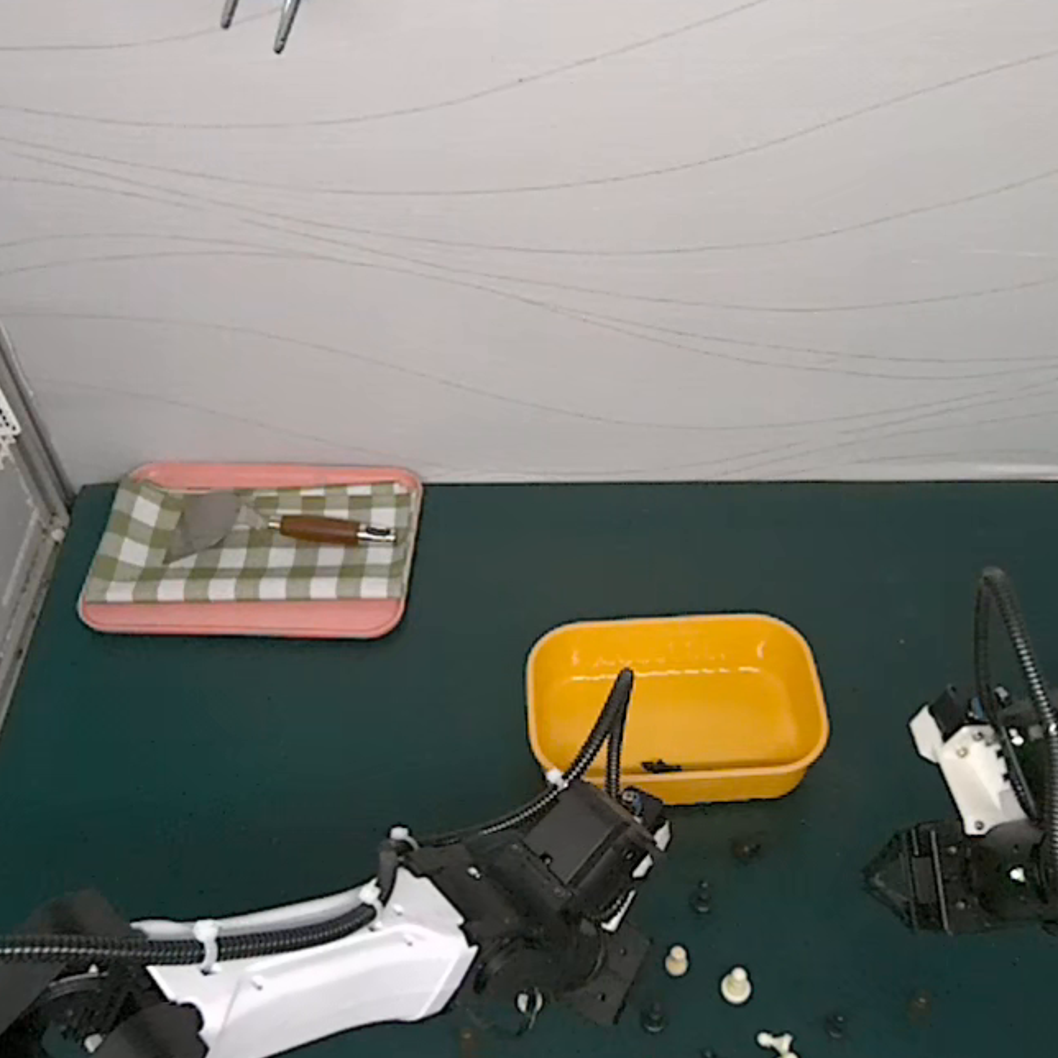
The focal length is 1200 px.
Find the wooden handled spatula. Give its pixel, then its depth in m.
(206, 516), 1.207 m
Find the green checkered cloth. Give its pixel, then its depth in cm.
(252, 559), 117.3 cm
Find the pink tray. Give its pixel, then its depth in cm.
(184, 618), 112.9 cm
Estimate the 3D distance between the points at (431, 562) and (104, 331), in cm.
36.8
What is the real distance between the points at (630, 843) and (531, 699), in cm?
31.2
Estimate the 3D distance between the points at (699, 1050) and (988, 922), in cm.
26.4
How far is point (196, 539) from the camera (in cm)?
122.0
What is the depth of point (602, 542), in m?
1.181
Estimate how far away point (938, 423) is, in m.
1.206
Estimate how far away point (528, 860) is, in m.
0.695
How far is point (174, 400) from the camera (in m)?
1.174
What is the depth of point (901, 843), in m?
0.733
